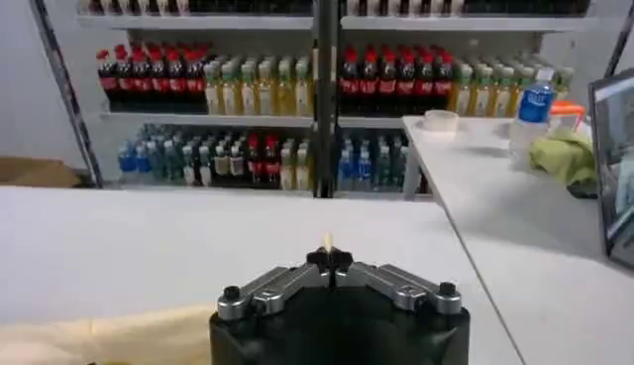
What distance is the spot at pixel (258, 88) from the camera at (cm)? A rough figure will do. 128 cm, roughly.
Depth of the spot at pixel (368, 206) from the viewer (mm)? Roughly 595 mm from the viewpoint.
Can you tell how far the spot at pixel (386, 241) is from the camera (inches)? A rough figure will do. I'd say 20 in.
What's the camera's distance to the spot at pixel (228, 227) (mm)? Roughly 535 mm from the viewpoint.
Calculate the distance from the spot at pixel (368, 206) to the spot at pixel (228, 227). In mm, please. Somewhere around 246 mm.
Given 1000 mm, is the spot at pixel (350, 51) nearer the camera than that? no
